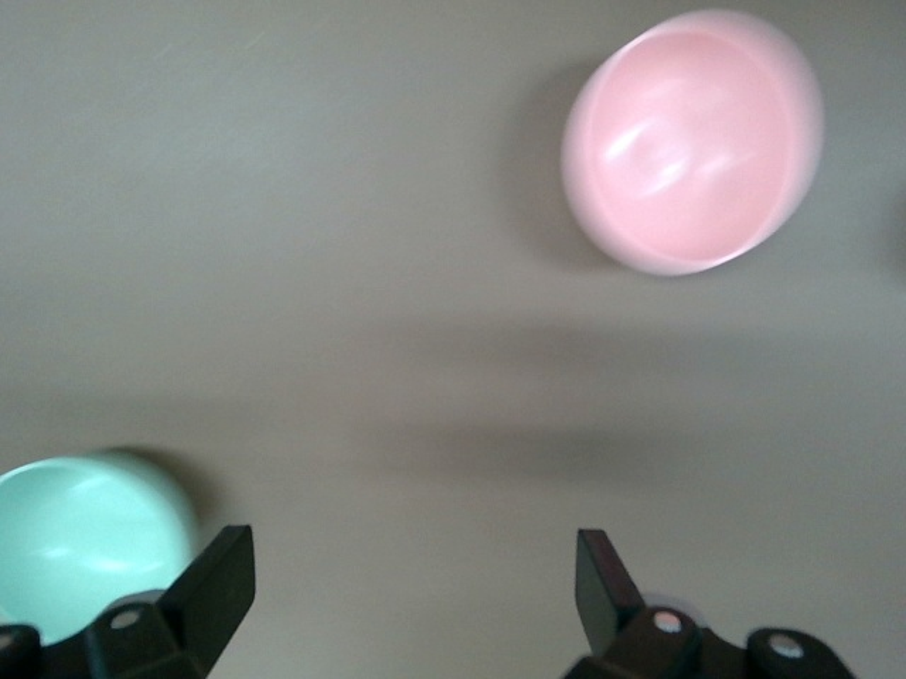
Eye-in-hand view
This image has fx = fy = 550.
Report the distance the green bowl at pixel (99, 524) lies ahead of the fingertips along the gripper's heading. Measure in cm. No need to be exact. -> 22 centimetres
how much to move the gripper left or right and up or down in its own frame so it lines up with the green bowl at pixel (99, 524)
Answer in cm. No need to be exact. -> 24 centimetres to the left, then 10 centimetres down
